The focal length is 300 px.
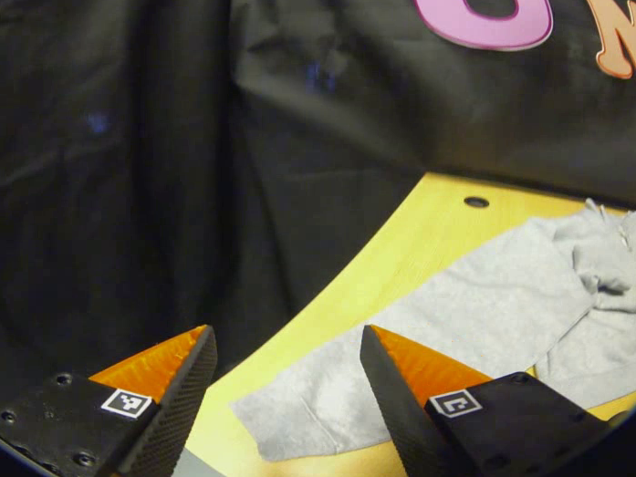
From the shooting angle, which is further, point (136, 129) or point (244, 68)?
point (244, 68)

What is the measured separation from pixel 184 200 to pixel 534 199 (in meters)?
0.73

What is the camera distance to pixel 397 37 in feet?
1.43

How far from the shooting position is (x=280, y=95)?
0.57 metres

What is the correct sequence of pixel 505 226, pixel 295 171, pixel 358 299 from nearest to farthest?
pixel 358 299 < pixel 505 226 < pixel 295 171

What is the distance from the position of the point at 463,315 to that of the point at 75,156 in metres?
0.57

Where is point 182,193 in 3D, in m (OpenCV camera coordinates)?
(-0.261, -0.094, 0.512)

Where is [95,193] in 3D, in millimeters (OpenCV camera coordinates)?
(-344, -69, 353)

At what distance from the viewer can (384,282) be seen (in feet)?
1.19

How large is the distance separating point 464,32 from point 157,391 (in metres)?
0.67

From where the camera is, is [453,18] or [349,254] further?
[349,254]

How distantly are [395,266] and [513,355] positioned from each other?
20.9 cm

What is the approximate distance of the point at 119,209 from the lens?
0.40m

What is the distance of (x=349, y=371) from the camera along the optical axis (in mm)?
243

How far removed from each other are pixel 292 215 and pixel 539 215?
0.59 metres

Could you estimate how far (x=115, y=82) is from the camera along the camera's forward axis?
30.9cm

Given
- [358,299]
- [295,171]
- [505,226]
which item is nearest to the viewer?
[358,299]

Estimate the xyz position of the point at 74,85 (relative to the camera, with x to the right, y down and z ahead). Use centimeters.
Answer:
(-35.5, -24.5, 25.6)

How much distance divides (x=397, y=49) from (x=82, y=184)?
63.8cm

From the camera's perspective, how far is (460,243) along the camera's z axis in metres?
0.41

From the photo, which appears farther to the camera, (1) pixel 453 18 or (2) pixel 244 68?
(2) pixel 244 68

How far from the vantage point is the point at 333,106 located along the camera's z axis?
58.0 centimetres

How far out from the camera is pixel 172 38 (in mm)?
355
